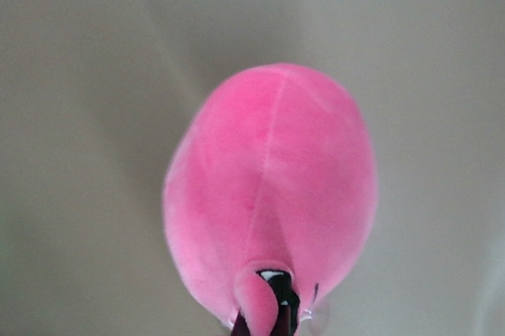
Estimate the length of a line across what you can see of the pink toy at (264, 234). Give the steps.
True span ≈ 11.1 cm
Opposite edges: (166, 178), (342, 279)
Span in pixels = √((342 − 166)² + (279 − 178)²) = 203 px
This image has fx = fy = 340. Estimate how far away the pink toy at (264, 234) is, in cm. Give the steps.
Depth = focal length × true span / span in pixels = 340 × 11.1 / 203 = 18.6 cm
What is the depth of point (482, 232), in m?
0.514
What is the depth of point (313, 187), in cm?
17.4
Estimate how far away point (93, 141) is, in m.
0.447
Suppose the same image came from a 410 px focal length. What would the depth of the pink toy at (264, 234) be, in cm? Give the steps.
Depth = focal length × true span / span in pixels = 410 × 11.1 / 203 = 22.4 cm
